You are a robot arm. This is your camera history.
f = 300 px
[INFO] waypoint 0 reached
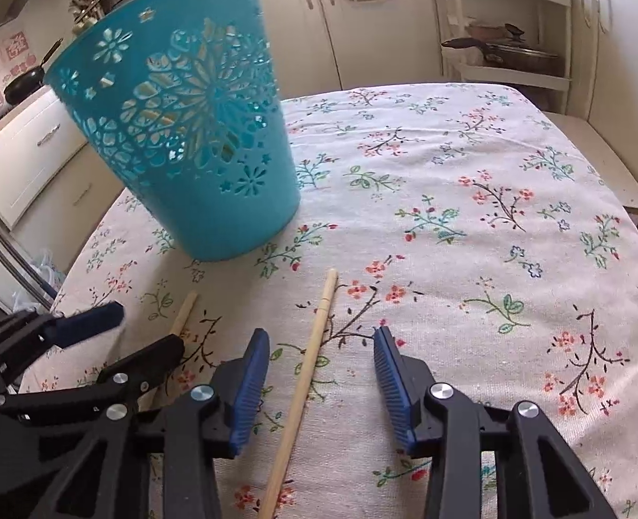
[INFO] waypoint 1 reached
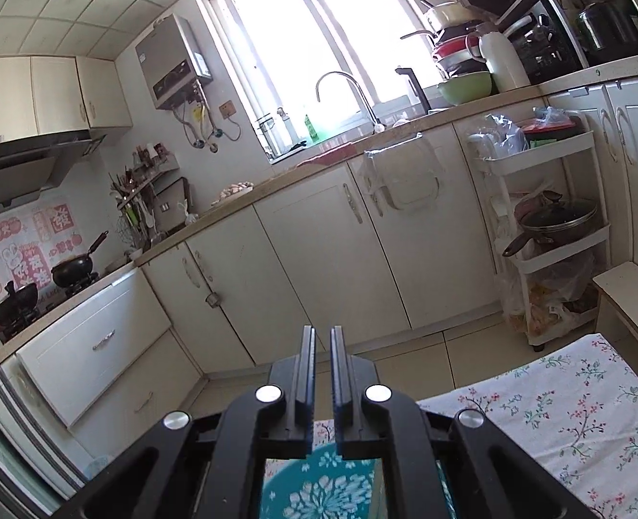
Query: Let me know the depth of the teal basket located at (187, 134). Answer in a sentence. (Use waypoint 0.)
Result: The teal basket located at (187, 134) lies at roughly 4.6 inches from the camera.
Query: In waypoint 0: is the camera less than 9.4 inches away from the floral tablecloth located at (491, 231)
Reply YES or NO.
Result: YES
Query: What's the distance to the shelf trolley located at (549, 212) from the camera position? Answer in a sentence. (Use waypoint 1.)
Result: The camera sees the shelf trolley located at (549, 212) at a depth of 25.5 inches.
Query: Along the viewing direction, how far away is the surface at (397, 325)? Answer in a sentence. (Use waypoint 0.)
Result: The depth of the surface at (397, 325) is 5.0 inches.
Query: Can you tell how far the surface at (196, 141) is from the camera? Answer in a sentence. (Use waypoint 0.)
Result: From the lens, the surface at (196, 141) is about 4.8 inches away.
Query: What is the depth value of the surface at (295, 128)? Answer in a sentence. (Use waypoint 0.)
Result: The surface at (295, 128) has a depth from the camera of 11.1 inches.
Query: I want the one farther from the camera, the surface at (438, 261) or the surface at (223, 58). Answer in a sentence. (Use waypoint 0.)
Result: From the camera's viewpoint, the farther of the surface at (438, 261) and the surface at (223, 58) is the surface at (438, 261).
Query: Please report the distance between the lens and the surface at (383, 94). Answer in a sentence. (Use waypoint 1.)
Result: From the lens, the surface at (383, 94) is about 52.1 inches away.
